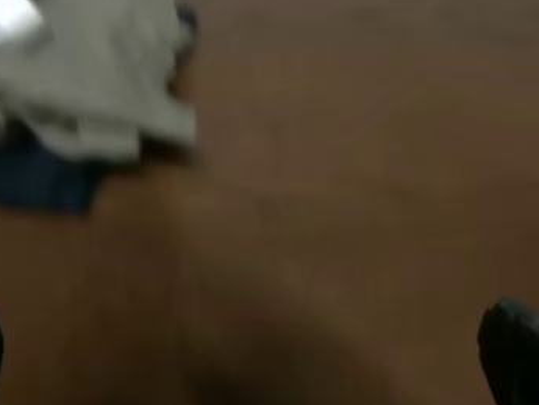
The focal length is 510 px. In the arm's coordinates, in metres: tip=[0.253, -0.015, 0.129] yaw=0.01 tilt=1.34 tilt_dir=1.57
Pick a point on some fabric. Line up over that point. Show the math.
Fabric: at (77, 85)
Where the gripper would land: below the picture
Gap right in the picture ≈ -0.084 m
Gap up in the picture ≈ 0.173 m
Picture right, in the arm's axes = (cos(yaw), sin(yaw)) = (cos(0.01), sin(0.01)) = (1.000, 0.010)
Picture up, in the arm's axes = (-sin(yaw), cos(yaw)) = (-0.010, 1.000)
Move = gap right * picture right + gap up * picture up = -0.084 * (1.000, 0.010) + 0.173 * (-0.010, 1.000) = (-0.086, 0.172) m
New position = tip + move = (0.253, -0.015) + (-0.086, 0.172) = (0.167, 0.157) m
Length of the move = sqrt((-0.086)^2 + 0.172^2) = 0.192 m
Lined up already (within 0.02 m)? 0.192 >= 0.02, so no
